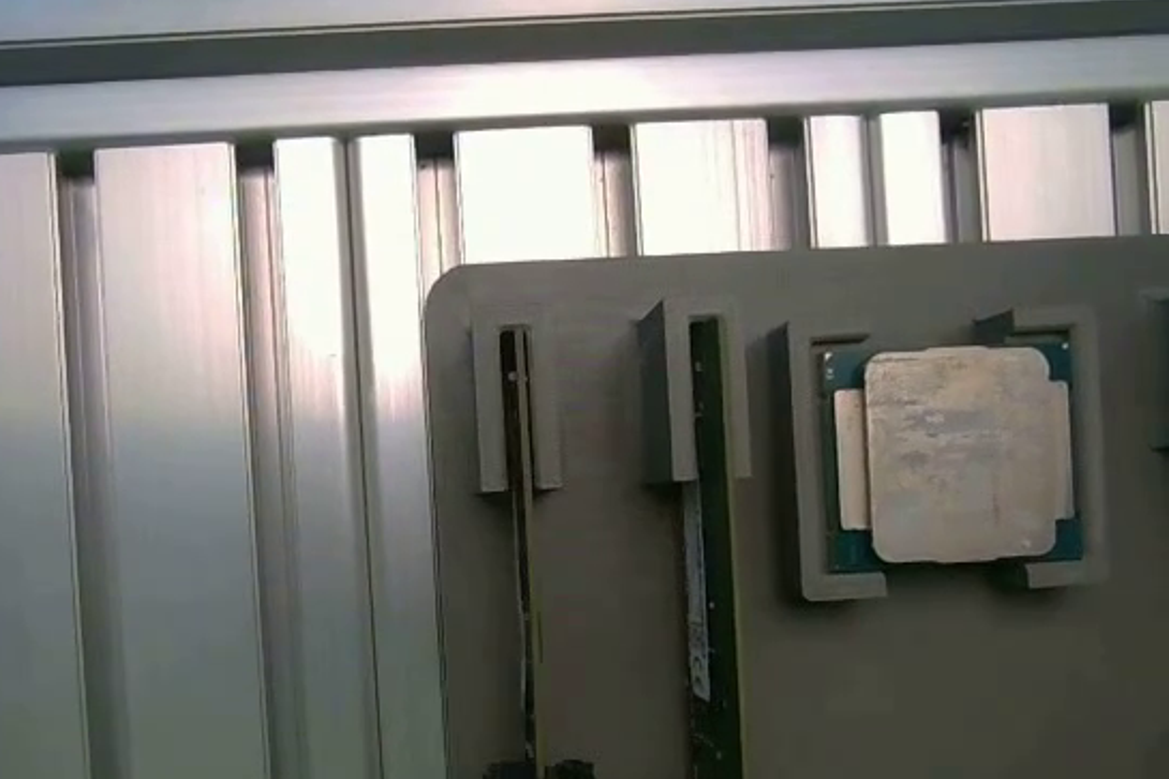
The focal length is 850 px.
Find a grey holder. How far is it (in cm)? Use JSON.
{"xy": [869, 728], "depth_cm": 18.1}
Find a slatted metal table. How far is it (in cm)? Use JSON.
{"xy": [121, 578], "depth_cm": 18.6}
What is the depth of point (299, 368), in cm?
18.7
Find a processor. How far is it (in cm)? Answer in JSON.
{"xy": [955, 451], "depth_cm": 16.8}
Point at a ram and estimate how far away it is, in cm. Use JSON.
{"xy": [526, 578], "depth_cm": 16.8}
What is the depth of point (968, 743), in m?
0.182
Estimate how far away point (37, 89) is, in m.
0.187
